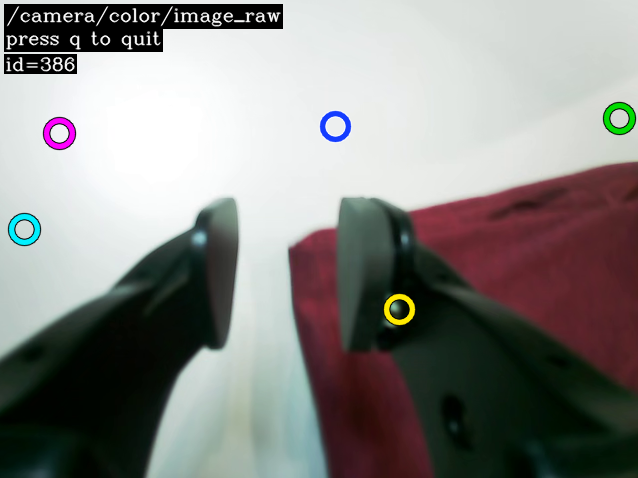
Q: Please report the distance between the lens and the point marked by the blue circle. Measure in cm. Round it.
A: ~20 centimetres
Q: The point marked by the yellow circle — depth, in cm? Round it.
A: ~9 centimetres
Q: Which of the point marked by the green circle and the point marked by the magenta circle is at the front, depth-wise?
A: the point marked by the magenta circle
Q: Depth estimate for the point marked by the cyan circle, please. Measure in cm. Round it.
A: ~15 centimetres
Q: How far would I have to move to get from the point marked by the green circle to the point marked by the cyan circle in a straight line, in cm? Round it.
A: ~39 centimetres
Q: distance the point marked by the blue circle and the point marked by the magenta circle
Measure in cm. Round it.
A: ~14 centimetres
